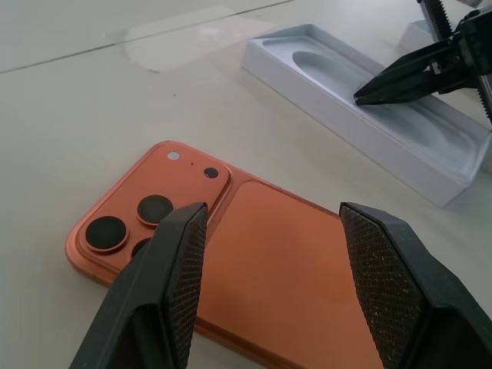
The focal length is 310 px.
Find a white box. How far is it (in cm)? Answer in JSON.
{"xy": [424, 141], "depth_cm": 23.4}
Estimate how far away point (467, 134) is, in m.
0.247
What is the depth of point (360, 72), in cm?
27.1
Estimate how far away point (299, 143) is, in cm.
21.4
